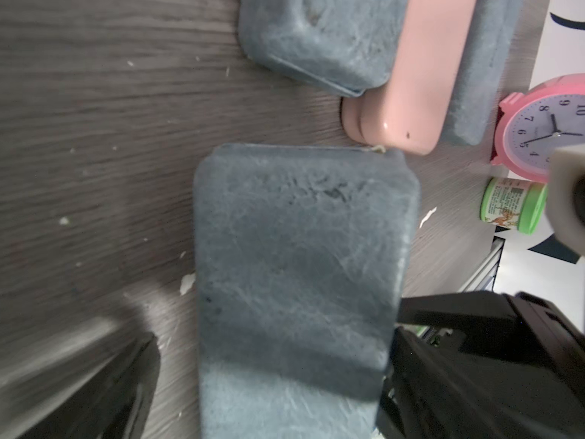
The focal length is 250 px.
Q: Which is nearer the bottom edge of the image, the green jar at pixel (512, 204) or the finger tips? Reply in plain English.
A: The finger tips are nearer the bottom of the image than the green jar at pixel (512, 204).
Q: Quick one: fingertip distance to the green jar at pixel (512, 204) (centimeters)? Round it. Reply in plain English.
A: 39 cm in a straight line.
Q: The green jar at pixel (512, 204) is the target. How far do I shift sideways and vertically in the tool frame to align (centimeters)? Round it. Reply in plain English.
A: Shift 31 cm to the right and 6 cm down.
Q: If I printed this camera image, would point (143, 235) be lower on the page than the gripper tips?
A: No.
